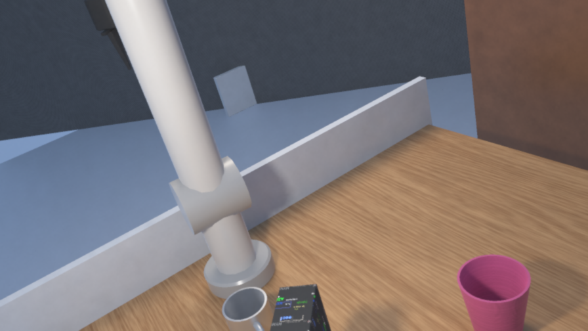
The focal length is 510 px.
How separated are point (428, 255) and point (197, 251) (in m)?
0.43

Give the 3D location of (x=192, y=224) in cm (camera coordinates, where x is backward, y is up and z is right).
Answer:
(-77.8, -9.0, -15.6)

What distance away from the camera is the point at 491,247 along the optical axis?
807 mm

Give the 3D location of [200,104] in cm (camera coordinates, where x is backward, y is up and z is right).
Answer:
(-73.3, 8.9, -13.5)

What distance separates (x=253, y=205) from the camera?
1017 millimetres

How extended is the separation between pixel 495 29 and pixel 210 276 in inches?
33.01

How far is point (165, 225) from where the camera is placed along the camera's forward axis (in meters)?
0.93

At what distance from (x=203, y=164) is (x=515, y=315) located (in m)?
0.47

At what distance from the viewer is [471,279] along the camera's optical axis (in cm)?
67.1

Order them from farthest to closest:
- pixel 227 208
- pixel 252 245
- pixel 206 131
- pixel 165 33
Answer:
pixel 252 245, pixel 227 208, pixel 206 131, pixel 165 33

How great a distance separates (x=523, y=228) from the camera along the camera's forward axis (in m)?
0.83

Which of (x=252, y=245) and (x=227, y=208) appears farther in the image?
(x=252, y=245)

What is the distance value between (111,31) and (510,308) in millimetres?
843

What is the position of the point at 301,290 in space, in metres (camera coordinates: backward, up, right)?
(-0.574, -0.142, 0.009)

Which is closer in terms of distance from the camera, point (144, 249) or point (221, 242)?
point (221, 242)

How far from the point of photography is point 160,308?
2.908ft

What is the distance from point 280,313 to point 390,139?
697mm

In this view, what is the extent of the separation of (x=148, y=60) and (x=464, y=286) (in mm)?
505

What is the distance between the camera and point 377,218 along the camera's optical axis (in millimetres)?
951

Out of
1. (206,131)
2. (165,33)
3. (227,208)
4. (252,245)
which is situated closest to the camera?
(165,33)

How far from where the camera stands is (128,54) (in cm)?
66.7

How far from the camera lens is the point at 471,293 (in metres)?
0.68

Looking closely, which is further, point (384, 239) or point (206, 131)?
point (384, 239)
